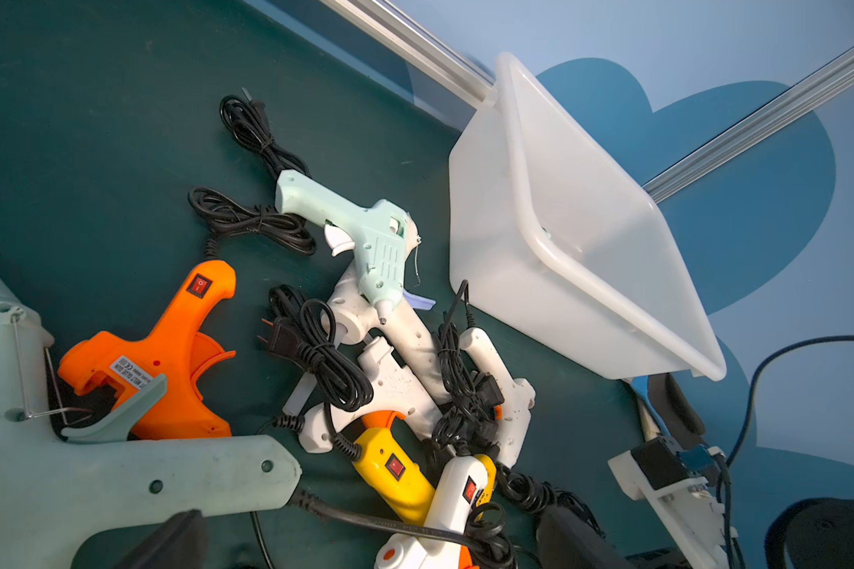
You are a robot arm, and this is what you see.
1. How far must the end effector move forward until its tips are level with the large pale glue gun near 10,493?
2.4 cm
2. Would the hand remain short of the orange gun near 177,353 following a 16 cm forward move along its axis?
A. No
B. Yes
A
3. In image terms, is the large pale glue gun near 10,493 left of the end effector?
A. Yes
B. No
A
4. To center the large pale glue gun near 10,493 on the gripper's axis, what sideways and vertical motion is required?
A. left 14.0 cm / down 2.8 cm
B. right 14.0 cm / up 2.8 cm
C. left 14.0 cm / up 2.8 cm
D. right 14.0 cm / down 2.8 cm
A
